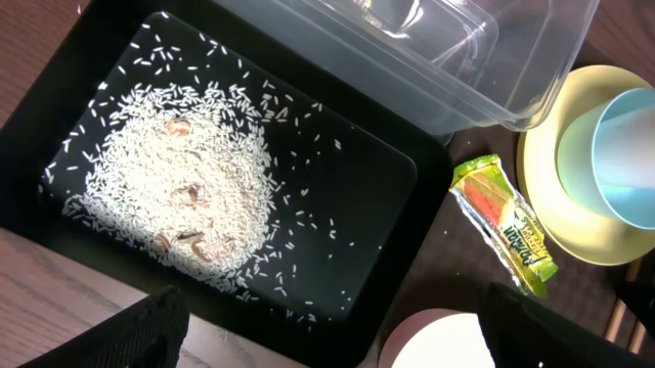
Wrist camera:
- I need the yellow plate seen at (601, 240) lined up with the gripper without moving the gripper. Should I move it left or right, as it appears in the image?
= left
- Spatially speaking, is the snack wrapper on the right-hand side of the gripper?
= yep
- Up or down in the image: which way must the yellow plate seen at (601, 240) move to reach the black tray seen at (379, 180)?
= up
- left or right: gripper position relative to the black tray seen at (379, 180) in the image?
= left
